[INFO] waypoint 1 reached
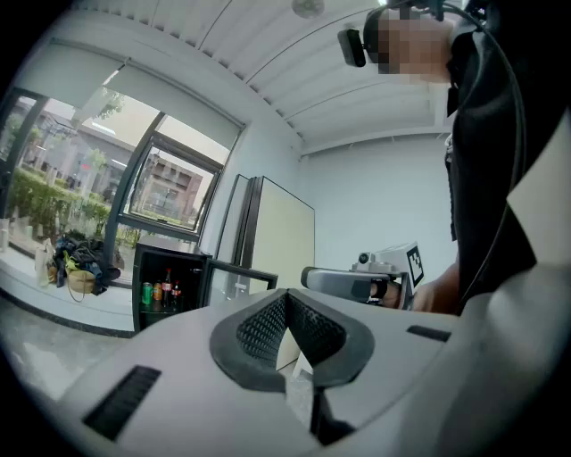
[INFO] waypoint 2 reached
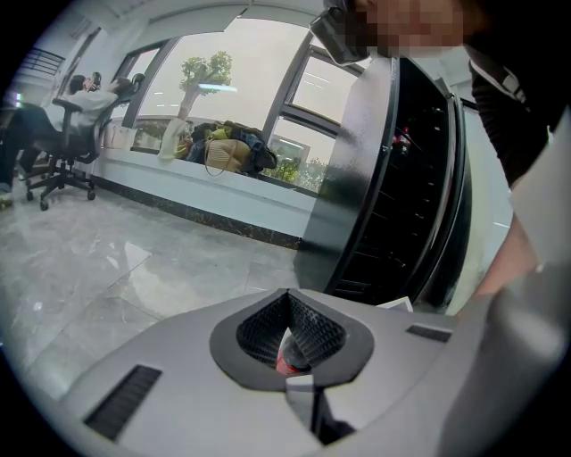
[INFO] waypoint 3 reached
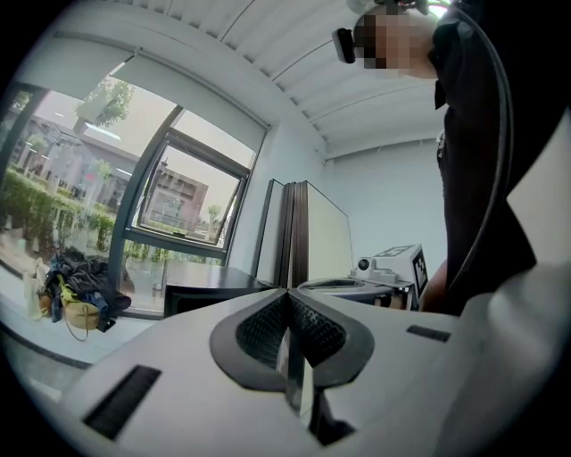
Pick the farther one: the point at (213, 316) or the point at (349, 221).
the point at (349, 221)
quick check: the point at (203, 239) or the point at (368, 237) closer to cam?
the point at (203, 239)
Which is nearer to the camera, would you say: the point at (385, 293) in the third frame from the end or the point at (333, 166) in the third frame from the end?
the point at (385, 293) in the third frame from the end
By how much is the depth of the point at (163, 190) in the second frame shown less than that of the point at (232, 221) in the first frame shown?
49.0 cm
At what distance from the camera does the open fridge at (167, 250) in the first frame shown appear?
49.7 cm
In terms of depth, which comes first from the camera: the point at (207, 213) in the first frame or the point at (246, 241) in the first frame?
the point at (246, 241) in the first frame
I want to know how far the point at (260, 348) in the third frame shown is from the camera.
7.0 cm
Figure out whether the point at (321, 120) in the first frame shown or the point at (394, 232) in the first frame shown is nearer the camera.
the point at (394, 232) in the first frame shown
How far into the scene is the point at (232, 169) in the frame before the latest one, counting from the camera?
77.8 cm
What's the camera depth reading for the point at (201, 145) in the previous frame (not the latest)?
68.6 cm
